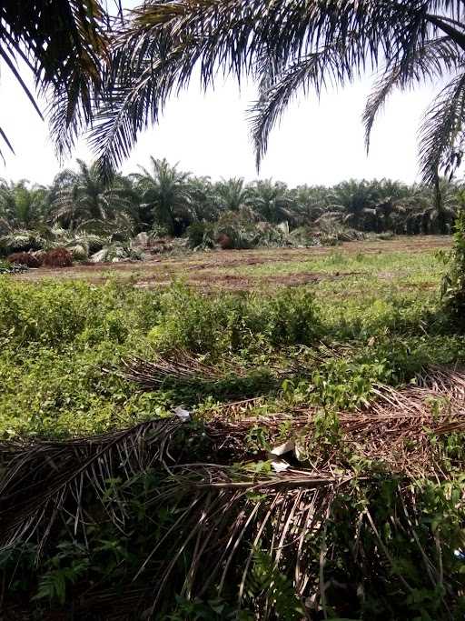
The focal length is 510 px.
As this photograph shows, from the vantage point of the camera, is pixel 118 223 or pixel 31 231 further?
pixel 118 223

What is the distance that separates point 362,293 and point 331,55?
147 inches

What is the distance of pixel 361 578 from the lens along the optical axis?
1891 mm

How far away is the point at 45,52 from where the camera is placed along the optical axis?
10.4 feet

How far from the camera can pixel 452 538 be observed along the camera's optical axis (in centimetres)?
179

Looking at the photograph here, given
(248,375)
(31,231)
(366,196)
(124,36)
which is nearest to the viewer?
(248,375)

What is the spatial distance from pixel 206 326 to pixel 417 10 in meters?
3.77

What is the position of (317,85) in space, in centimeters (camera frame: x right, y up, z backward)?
(104, 274, -625)

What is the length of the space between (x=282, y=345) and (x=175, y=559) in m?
3.04

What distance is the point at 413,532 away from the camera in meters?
1.87

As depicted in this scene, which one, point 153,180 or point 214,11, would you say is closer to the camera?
point 214,11

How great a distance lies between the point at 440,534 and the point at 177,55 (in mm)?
4900

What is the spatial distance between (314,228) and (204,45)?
2444 cm

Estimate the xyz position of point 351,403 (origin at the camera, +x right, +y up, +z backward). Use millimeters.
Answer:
(674, -527, -2910)

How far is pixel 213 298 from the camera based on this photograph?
7445mm

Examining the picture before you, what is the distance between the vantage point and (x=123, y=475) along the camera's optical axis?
8.23 feet

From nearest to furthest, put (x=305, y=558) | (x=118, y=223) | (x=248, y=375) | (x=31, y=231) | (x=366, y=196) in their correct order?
(x=305, y=558) → (x=248, y=375) → (x=31, y=231) → (x=118, y=223) → (x=366, y=196)

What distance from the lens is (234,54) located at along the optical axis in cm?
509

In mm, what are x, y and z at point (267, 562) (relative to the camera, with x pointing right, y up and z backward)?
(115, -828, -1684)

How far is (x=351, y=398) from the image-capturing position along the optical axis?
2920 millimetres

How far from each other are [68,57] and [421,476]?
3.29 m

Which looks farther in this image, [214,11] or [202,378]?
[214,11]

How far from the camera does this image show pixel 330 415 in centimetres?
258
